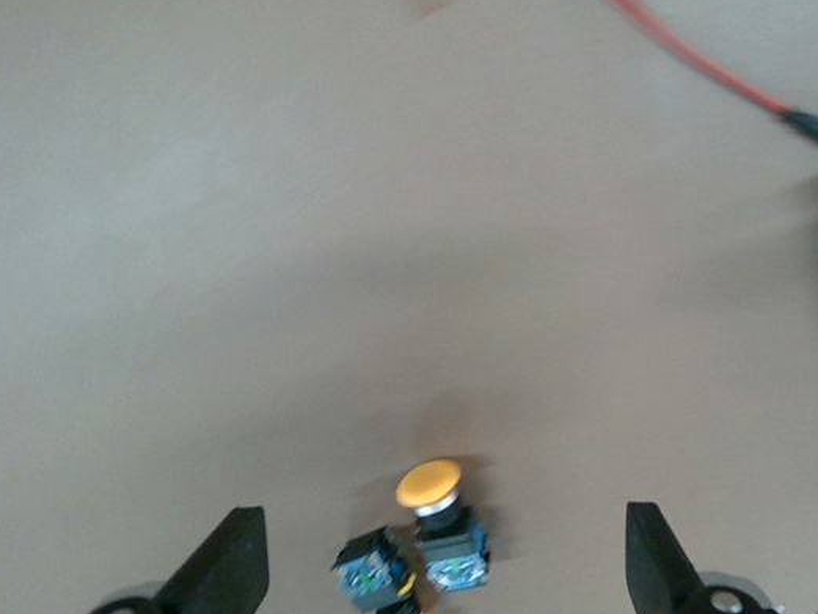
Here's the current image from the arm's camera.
- What's the lateral misalignment of the yellow-capped button @ (429, 481) relative to the jaws?
- Left by 0.026 metres
- Determine the axial distance between the fingertips and the yellow-capped button @ (429, 481).
- Around 0.200 metres
